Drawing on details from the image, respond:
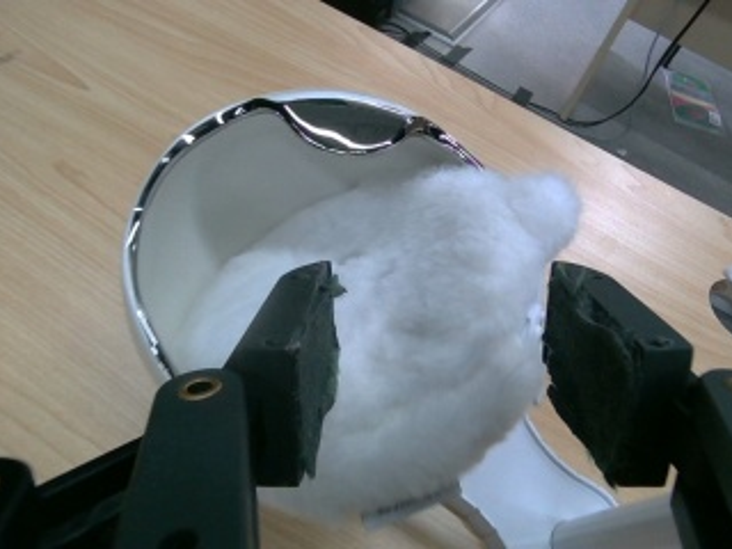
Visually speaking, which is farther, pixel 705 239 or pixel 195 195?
pixel 705 239

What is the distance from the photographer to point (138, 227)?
0.15 metres

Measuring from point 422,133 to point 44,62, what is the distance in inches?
11.20

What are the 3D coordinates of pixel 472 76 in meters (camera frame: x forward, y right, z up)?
(1.564, 0.341, 0.633)

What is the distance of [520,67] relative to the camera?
1642mm

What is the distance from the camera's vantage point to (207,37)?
364 mm

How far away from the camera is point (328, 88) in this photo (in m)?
0.36

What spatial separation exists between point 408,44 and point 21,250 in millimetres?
1563

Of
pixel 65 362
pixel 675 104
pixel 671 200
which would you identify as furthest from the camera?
pixel 675 104

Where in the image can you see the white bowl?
(165, 275)

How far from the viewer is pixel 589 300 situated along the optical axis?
84 mm

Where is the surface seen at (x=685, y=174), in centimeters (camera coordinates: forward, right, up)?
(145.3, 98.0, 30.6)

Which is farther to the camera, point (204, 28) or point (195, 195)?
point (204, 28)

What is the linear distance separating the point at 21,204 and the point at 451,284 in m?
0.25

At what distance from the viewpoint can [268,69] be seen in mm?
356

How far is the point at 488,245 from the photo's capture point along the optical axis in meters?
0.12

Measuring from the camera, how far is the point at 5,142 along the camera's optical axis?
285 mm

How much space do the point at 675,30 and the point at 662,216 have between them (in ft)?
3.80
